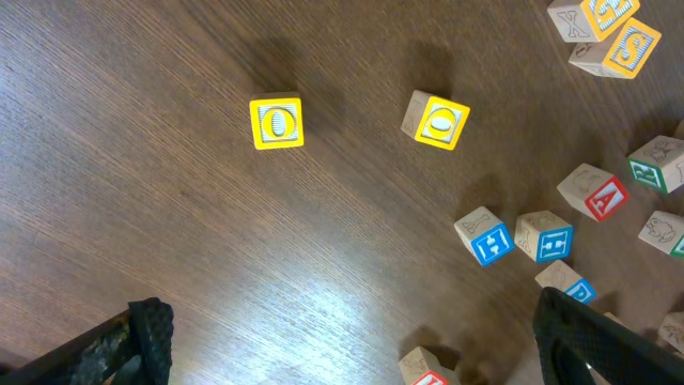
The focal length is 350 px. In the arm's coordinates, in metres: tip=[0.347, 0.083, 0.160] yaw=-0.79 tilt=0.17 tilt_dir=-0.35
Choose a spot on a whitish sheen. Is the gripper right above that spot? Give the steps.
Whitish sheen: at (267, 305)
Going straight down, the gripper lands at: (305, 151)
Error right in the picture: about -0.038 m
Error up in the picture: about -0.137 m
Picture right, in the arm's axes = (cos(yaw), sin(yaw)) = (cos(-0.79), sin(-0.79)) = (0.704, -0.710)
Picture up, in the arm's axes = (-sin(yaw), cos(yaw)) = (0.710, 0.704)
Move = error right * picture right + error up * picture up = -0.038 * (0.704, -0.710) + (-0.137) * (0.710, 0.704) = (-0.124, -0.069) m
New position = tip + move = (0.347, 0.083) + (-0.124, -0.069) = (0.223, 0.014) m
Length of the move = sqrt((-0.124)^2 + (-0.069)^2) = 0.142 m
Lined up (within 0.02 m)? 0.142 >= 0.02, so no
